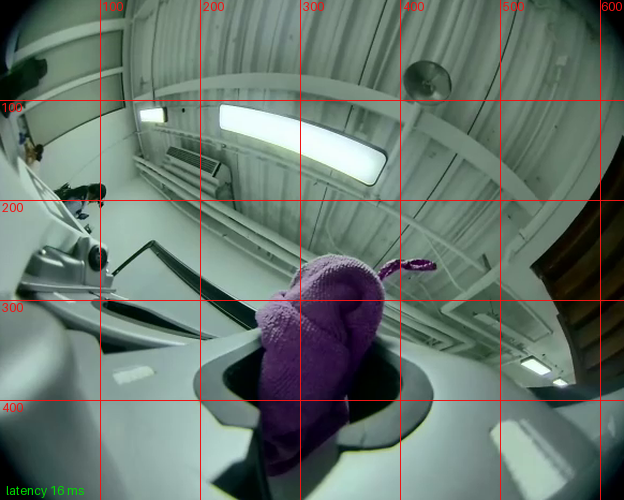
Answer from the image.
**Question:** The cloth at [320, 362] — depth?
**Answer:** 5.5 cm

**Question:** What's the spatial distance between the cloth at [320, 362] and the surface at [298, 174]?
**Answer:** 143.4 cm

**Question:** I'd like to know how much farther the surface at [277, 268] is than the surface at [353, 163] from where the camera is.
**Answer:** 90.1 cm

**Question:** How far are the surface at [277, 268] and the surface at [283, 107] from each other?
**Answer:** 143.9 cm

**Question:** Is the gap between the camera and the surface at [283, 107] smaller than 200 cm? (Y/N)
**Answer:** Y

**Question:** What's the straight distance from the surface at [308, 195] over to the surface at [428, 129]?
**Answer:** 103.6 cm

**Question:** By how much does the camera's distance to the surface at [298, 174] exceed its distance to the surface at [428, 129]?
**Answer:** 73.3 cm

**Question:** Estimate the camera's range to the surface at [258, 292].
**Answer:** 158.0 cm

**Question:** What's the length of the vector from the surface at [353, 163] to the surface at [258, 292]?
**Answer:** 142.0 cm

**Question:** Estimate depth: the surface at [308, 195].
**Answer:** 141.0 cm

